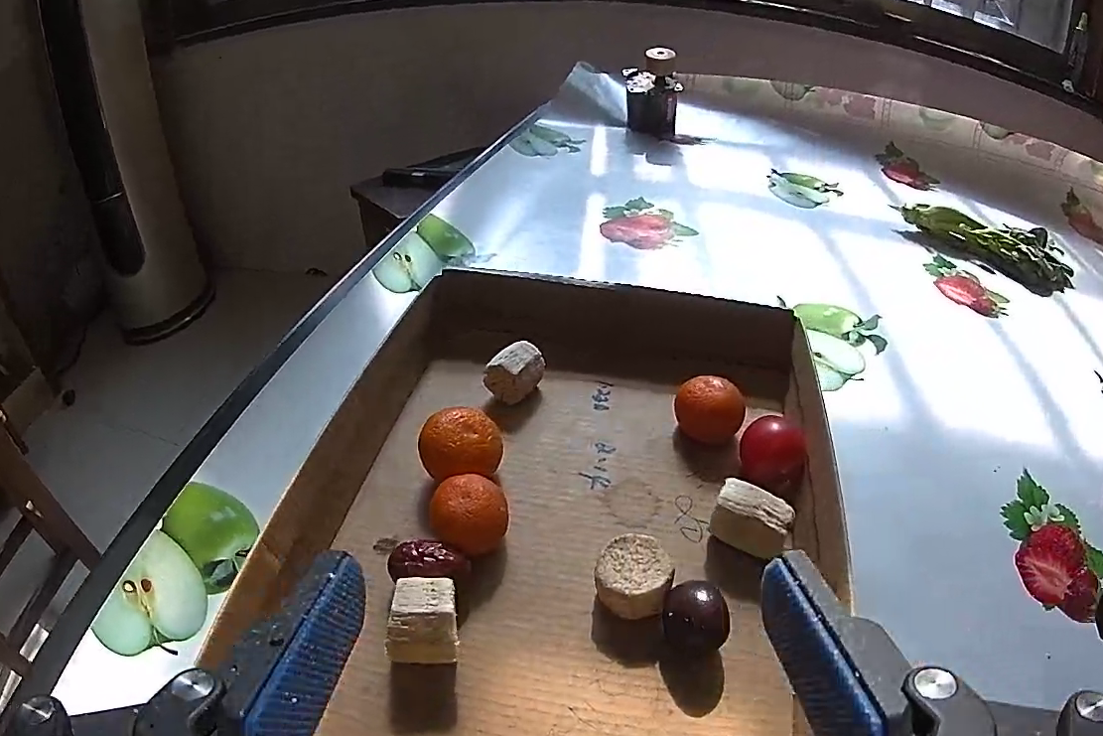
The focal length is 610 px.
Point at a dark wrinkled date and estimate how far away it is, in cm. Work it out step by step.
Position in the image: (426, 558)
Edge pixels: (388, 558), (469, 562)
Size in pixels = sqrt((469 - 388)^2 + (562 - 558)^2) = 81 px
True size: about 3.1 cm
Distance from the camera = focal length * true size / size in pixels = 610 * 3.1 / 81 = 23.3 cm
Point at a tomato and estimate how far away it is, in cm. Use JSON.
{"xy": [773, 451], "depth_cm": 25.4}
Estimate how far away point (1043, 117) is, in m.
0.965
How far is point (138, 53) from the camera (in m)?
1.233
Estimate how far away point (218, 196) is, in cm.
167.2
